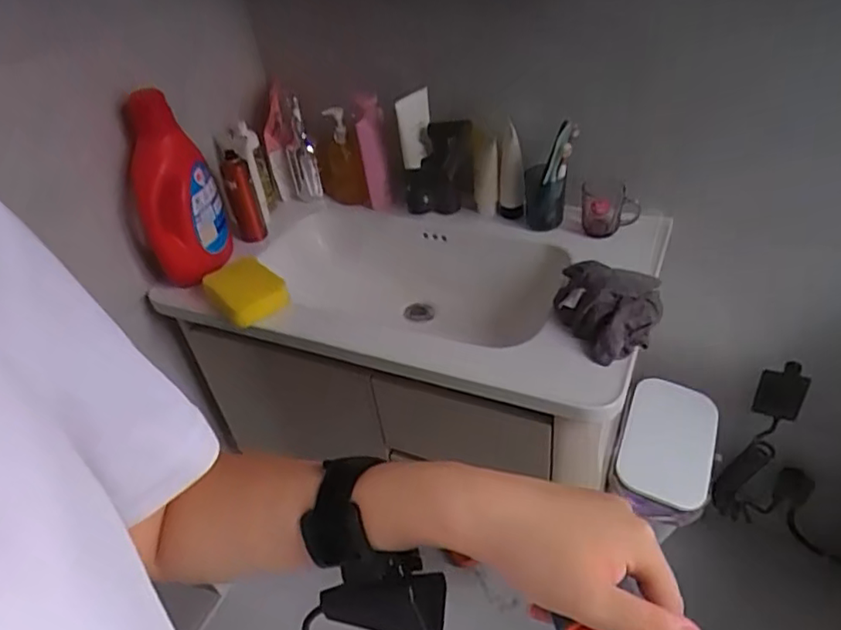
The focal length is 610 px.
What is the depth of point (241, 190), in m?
0.984
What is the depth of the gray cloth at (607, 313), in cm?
78.9
